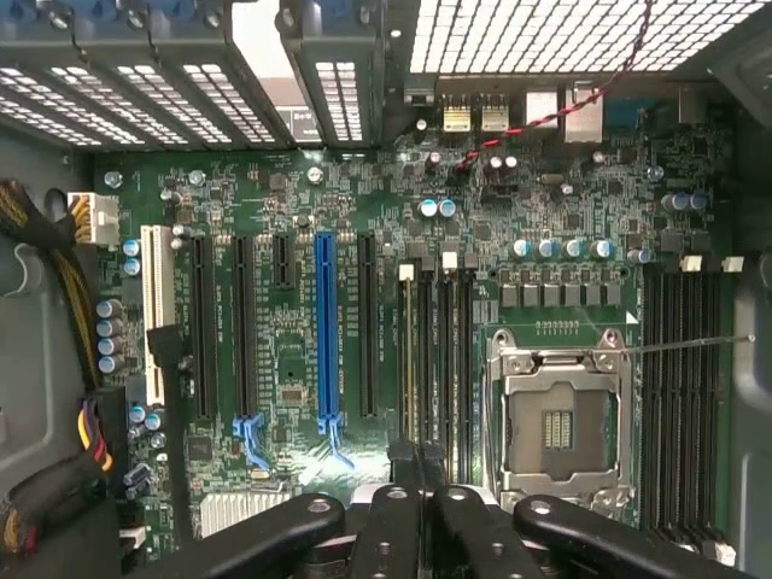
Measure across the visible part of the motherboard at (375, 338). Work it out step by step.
Real size: about 32.0 cm
Edges: (106, 356), (730, 315)
Size in the image = sqrt((730 - 106)^2 + (356 - 315)^2) = 625 px
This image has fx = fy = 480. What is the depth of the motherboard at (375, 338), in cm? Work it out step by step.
Distance = focal length * real size / size in the image = 480 * 32.0 / 625 = 24.6 cm
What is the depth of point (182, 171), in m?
0.238
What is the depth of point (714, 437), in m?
0.242
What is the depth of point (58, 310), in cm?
22.1
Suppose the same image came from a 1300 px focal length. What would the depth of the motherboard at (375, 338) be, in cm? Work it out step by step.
Distance = focal length * real size / size in the image = 1300 * 32.0 / 625 = 66.6 cm
